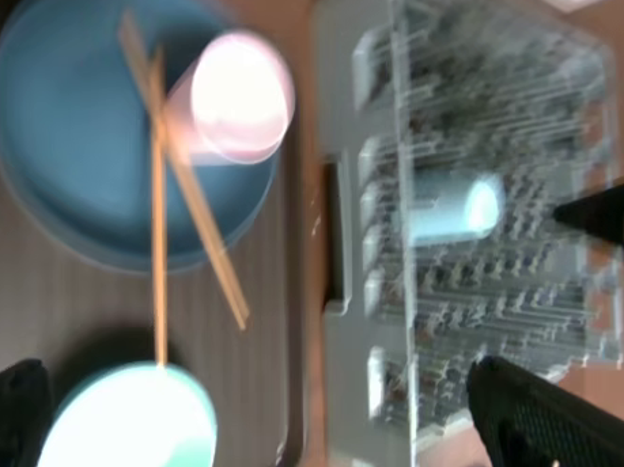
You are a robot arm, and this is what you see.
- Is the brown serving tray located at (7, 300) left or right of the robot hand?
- Left
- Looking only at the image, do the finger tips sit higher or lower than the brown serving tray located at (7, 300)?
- Lower
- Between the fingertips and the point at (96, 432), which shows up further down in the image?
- The point at (96, 432)
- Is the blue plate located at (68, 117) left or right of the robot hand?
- Left
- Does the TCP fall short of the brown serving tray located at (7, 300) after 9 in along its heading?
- No
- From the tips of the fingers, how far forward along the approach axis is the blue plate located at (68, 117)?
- 24.2 cm
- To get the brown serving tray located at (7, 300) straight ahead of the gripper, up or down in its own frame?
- Down
